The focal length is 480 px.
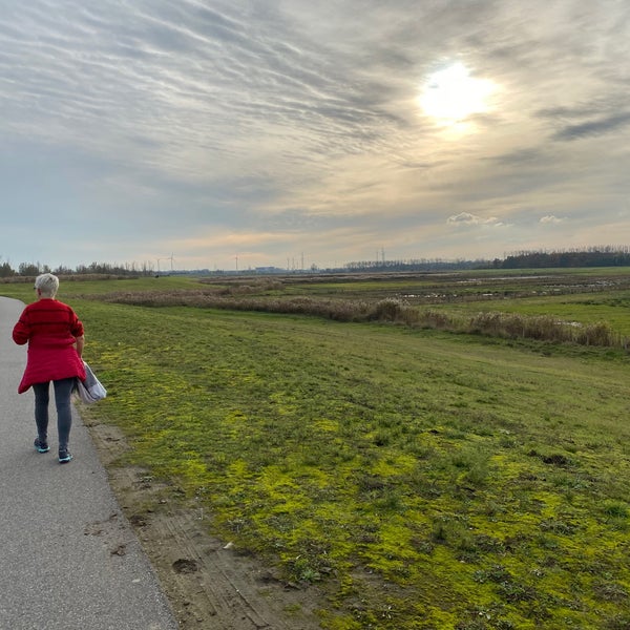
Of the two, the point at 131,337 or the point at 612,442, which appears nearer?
the point at 612,442

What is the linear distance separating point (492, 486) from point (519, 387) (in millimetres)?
8731

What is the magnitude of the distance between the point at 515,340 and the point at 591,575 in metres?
24.0

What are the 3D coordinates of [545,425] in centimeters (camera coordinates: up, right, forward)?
(-200, 416, 859)

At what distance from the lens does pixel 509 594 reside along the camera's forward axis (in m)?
3.24

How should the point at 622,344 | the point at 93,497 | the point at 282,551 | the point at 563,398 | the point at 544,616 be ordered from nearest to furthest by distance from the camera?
the point at 544,616
the point at 282,551
the point at 93,497
the point at 563,398
the point at 622,344

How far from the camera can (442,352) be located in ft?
69.3

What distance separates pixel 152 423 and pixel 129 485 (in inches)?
85.9

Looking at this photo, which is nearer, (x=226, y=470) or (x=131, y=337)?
(x=226, y=470)

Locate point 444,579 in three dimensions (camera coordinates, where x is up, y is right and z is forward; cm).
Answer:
(-189, 93, 340)

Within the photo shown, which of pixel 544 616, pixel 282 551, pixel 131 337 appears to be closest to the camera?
pixel 544 616

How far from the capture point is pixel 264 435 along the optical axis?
652 cm

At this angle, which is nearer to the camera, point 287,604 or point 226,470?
point 287,604

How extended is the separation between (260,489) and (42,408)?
3082mm

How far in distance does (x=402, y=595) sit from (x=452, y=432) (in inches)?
164

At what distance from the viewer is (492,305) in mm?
50438

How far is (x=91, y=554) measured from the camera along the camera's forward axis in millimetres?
3646

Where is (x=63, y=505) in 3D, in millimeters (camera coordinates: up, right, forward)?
(-1799, -2374, 4496)

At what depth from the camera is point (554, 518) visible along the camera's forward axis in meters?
4.43

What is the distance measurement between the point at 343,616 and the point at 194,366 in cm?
927

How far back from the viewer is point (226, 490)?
4.77m

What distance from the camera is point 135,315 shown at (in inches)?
1029

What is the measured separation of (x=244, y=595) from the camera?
320 cm
